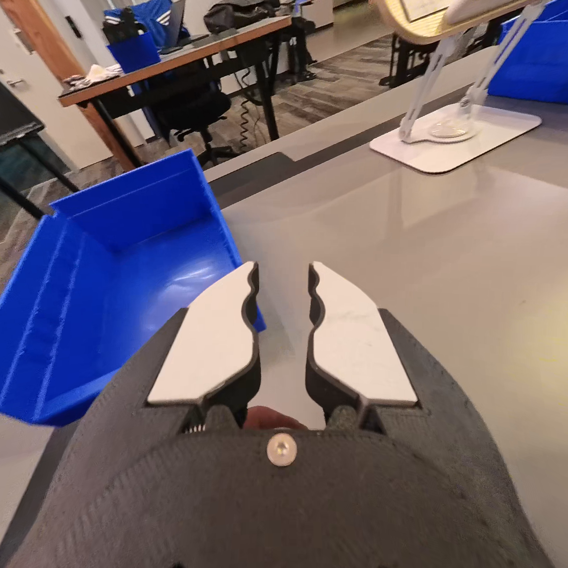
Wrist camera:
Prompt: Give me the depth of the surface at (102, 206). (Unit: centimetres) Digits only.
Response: 35.9

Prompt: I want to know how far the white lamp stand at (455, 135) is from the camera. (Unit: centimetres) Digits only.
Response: 39.5

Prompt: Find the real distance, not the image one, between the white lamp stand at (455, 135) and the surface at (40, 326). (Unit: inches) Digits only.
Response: 24.3

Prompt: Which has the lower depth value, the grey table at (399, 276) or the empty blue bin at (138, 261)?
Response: grey table

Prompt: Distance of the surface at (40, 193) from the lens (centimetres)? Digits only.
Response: 288.2

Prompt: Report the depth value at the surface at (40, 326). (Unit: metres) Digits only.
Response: 0.233

